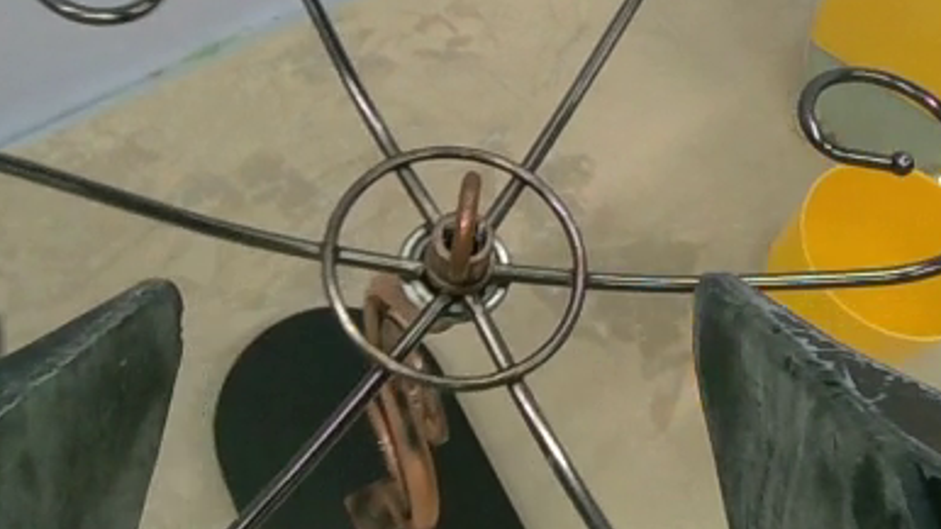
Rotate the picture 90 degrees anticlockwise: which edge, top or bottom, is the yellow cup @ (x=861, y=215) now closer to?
top
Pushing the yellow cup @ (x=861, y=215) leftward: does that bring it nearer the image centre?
yes
